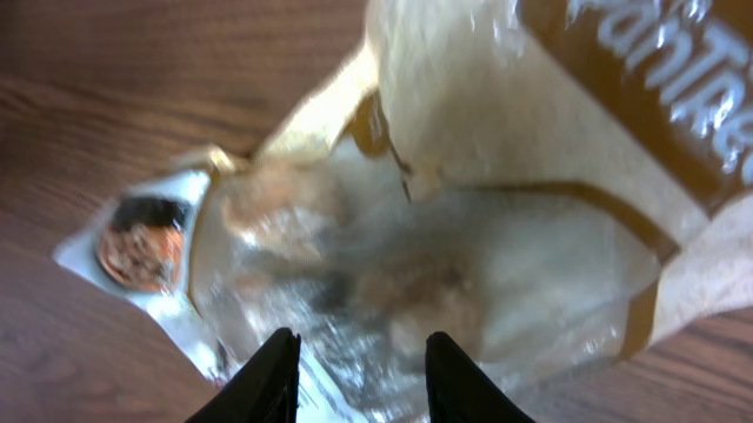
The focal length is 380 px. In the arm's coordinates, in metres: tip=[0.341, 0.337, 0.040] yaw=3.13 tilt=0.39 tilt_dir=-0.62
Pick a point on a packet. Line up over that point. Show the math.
Packet: pixel (490, 197)
Spot straight below the gripper: (408, 291)
Gap right in the image ≈ 0.024 m
Gap up in the image ≈ 0.033 m
Image right, in the arm's axes = (cos(yaw), sin(yaw)) = (cos(3.13), sin(3.13)) = (-1.000, 0.012)
Image up, in the arm's axes = (-sin(yaw), cos(yaw)) = (-0.012, -1.000)
Move = gap right × image right + gap up × image up = 0.024 × (-1.000, 0.012) + 0.033 × (-0.012, -1.000) = (-0.024, -0.033) m
New position = tip + move = (0.341, 0.337) + (-0.024, -0.033) = (0.317, 0.304) m
Length of the move = √((-0.024)² + (-0.033)²) = 0.041 m
Already lined up (within 0.02 m)? 0.041 ≥ 0.02, so no
